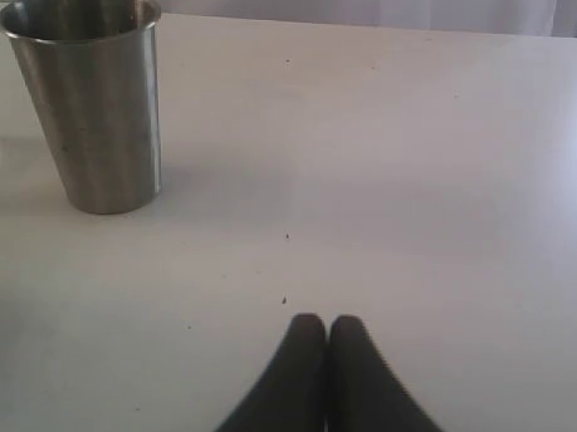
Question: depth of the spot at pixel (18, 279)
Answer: Roughly 0.369 m.

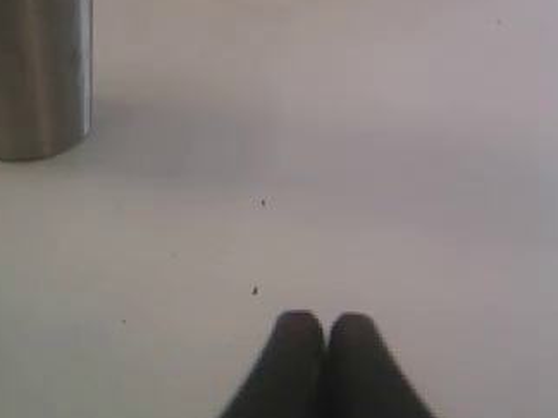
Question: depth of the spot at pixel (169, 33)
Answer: Roughly 0.534 m.

